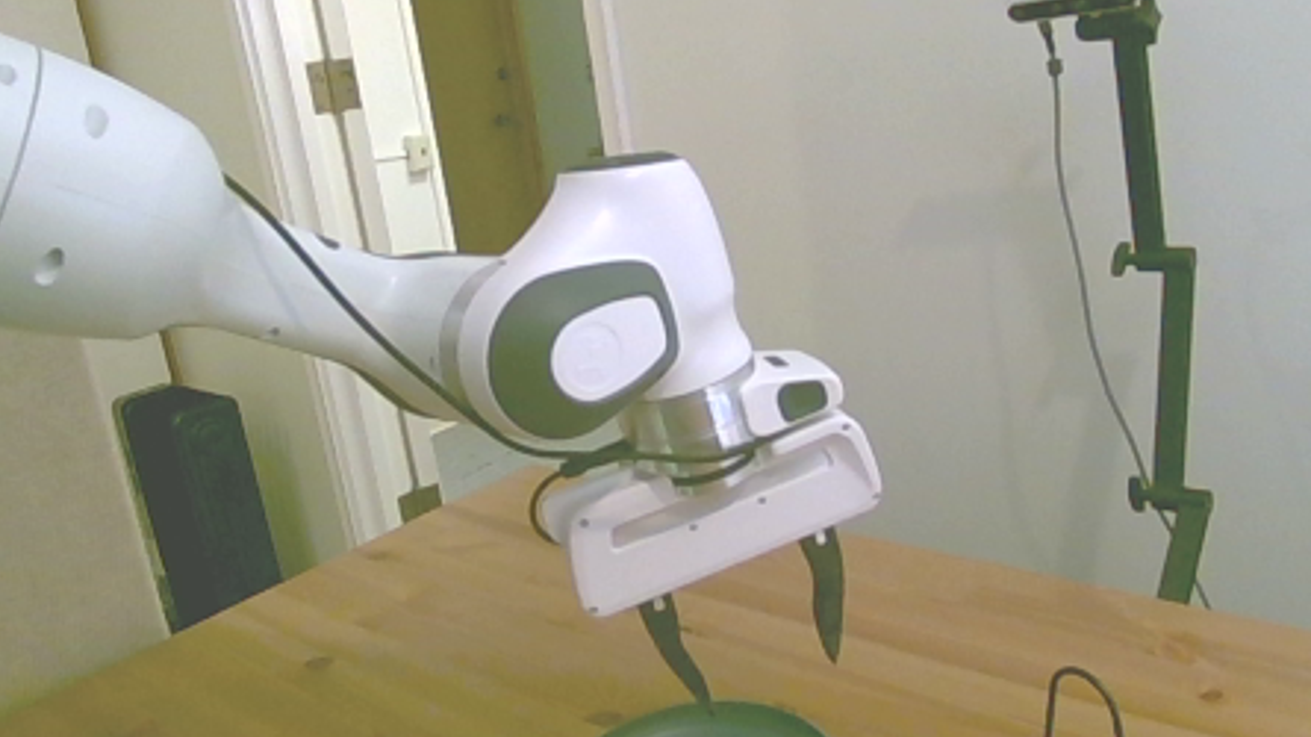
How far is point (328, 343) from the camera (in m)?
0.62
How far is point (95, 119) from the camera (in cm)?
43.0
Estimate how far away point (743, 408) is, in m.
0.66
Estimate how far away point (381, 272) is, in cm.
64.0
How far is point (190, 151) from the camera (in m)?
0.46
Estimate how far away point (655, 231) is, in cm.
61.4
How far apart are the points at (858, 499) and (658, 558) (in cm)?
12.9
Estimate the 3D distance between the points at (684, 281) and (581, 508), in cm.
14.6
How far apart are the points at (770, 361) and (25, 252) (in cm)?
40.7
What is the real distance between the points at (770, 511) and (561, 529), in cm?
12.5
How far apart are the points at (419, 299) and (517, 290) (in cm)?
8.5
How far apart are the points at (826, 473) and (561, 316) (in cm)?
22.1
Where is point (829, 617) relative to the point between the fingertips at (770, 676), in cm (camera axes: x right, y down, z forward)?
3.7, -4.0, -1.0
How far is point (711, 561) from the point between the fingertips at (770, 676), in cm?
10.5
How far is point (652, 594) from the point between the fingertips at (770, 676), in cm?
10.9
